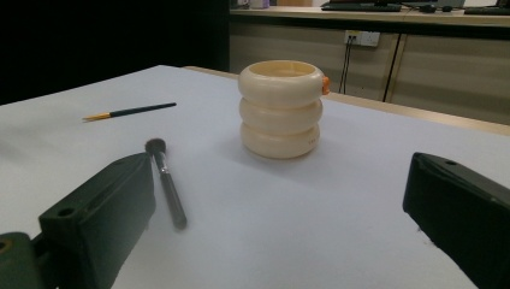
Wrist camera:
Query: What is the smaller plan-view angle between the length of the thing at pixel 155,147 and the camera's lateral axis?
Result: 60 degrees.
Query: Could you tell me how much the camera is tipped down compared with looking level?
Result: 31 degrees.
